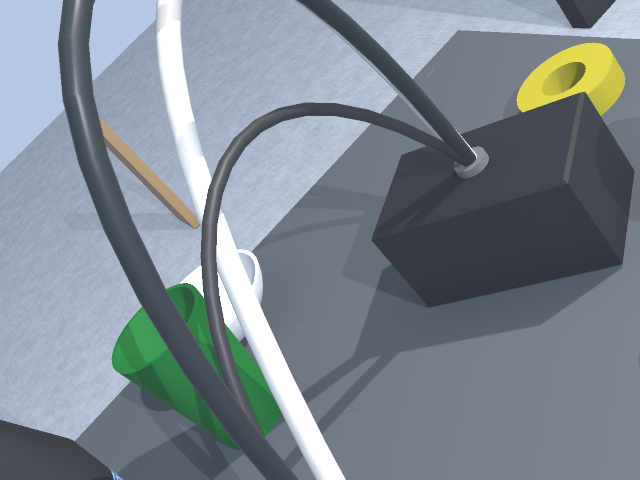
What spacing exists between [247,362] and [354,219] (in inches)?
6.70

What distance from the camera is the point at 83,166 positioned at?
28.0 cm

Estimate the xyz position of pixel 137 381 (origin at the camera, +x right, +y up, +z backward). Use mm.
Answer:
(-107, -83, -562)

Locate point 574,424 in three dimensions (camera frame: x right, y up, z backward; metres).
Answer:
(0.121, -0.088, -0.458)

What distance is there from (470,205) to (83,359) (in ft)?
7.868

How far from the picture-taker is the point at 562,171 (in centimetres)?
48.5

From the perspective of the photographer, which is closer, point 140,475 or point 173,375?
point 173,375

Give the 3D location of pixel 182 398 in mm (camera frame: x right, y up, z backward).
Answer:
(-81, -94, -568)

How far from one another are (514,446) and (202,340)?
190 mm

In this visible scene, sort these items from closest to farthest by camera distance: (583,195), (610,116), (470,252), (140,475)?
(583,195), (470,252), (610,116), (140,475)

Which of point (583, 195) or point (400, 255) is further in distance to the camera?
point (400, 255)

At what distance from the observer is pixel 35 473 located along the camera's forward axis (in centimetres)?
41.9

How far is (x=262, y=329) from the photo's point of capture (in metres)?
0.393

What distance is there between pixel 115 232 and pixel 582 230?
292 millimetres

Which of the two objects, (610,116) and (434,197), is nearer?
(434,197)

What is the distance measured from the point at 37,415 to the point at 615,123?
2.379 meters

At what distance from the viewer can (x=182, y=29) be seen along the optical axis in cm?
455.5

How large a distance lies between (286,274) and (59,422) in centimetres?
203.5

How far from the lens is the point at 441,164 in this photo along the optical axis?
561 millimetres

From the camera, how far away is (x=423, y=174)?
565mm

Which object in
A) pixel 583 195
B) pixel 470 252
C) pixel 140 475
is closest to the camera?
pixel 583 195

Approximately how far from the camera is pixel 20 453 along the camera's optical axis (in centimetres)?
42.0

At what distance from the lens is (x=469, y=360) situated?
0.534 metres
